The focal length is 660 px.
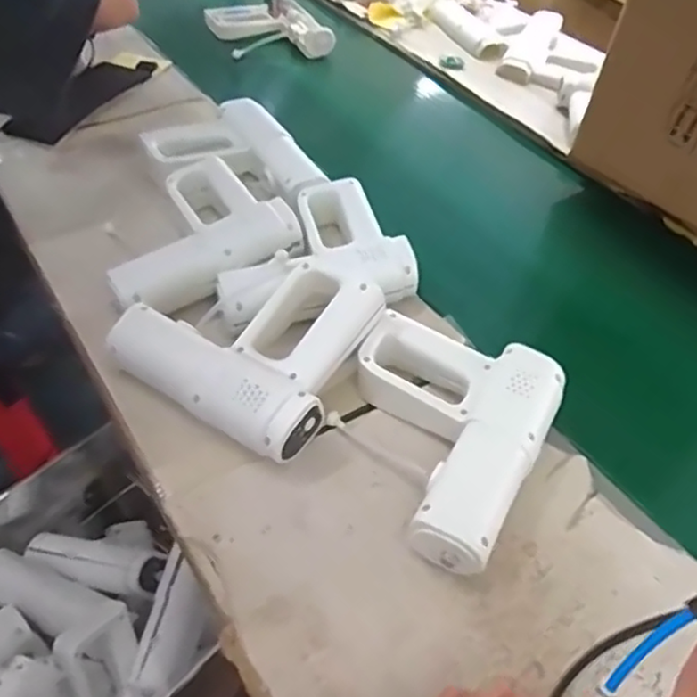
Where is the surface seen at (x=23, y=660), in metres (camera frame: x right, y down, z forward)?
(-0.372, 0.357, 0.753)

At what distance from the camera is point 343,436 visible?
60.2cm

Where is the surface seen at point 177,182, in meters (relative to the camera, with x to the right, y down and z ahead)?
(-0.206, -0.201, 0.795)

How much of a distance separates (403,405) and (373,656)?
0.241m

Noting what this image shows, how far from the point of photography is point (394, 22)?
132.1cm

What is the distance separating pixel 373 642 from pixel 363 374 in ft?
0.823

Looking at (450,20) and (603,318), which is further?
(450,20)

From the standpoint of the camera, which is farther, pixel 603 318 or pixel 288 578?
pixel 603 318

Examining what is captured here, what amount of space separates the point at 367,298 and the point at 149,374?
21.4cm

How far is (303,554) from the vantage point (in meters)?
0.528

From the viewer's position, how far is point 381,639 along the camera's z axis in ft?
1.572

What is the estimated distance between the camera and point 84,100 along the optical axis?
1009mm

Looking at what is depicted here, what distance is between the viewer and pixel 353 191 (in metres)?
0.783

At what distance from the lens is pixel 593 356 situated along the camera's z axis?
86.8 centimetres

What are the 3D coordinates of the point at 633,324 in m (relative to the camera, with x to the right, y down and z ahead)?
(0.366, -0.030, 0.846)

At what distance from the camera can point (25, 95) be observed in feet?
3.010

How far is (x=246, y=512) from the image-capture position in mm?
556

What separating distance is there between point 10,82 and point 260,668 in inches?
32.35

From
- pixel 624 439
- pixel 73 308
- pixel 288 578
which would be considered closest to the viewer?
pixel 288 578

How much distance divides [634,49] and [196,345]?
25.35 inches

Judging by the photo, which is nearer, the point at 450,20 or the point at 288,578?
the point at 288,578

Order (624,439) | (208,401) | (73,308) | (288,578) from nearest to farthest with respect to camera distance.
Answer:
(288,578) → (208,401) → (73,308) → (624,439)

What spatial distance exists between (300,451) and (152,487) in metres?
0.132
